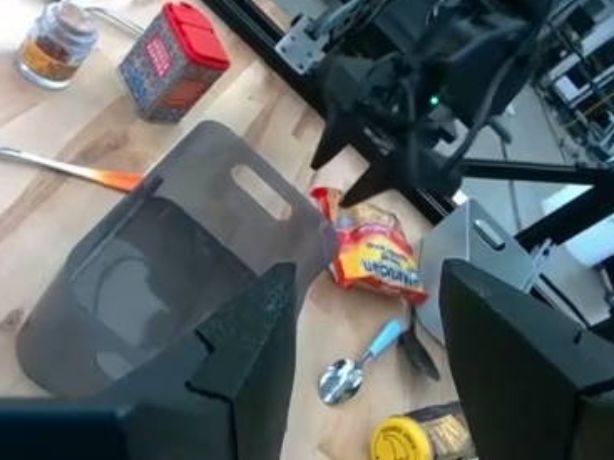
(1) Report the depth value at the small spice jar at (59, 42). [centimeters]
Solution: 38.4 cm
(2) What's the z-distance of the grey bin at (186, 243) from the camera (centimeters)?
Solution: 41.4 cm
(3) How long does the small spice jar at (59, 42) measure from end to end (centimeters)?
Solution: 6.4 cm
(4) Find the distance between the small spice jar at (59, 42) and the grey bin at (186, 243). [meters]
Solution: 0.171 m
